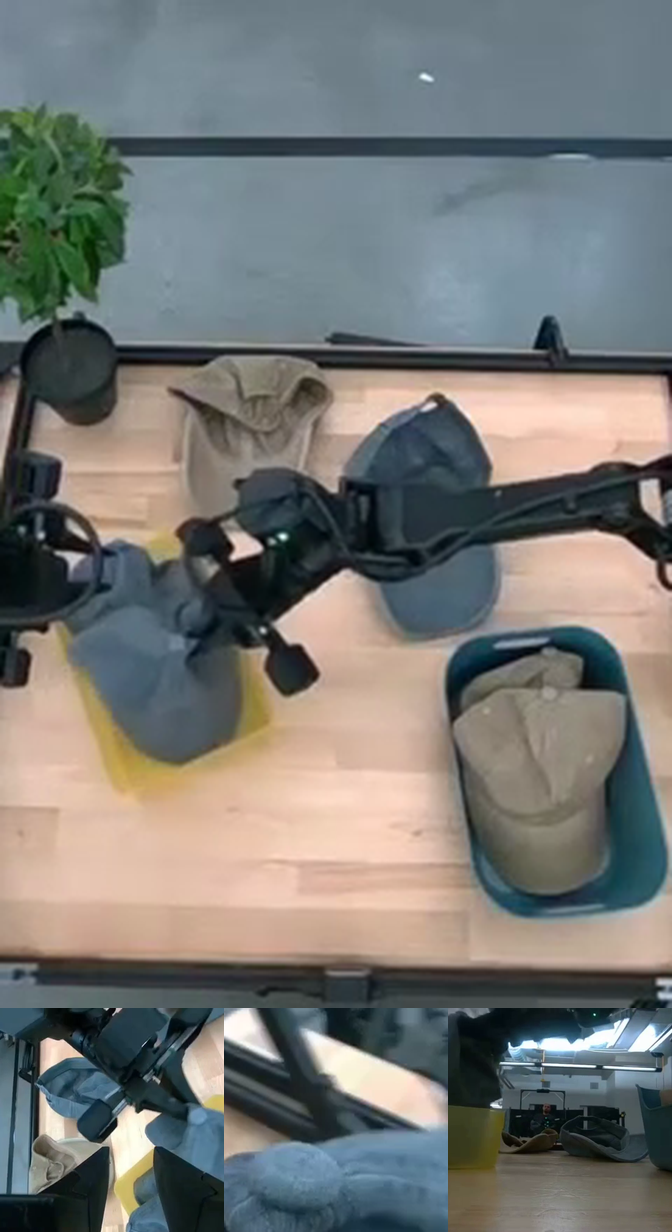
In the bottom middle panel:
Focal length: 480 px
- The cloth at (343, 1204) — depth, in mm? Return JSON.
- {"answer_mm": 97}
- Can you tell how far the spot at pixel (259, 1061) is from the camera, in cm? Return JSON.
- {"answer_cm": 48}
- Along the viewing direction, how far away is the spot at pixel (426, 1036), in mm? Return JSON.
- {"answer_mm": 2299}
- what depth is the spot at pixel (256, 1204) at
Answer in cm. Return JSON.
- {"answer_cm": 9}
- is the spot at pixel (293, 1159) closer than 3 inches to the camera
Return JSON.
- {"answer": false}
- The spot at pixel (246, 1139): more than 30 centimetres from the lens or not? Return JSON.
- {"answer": true}
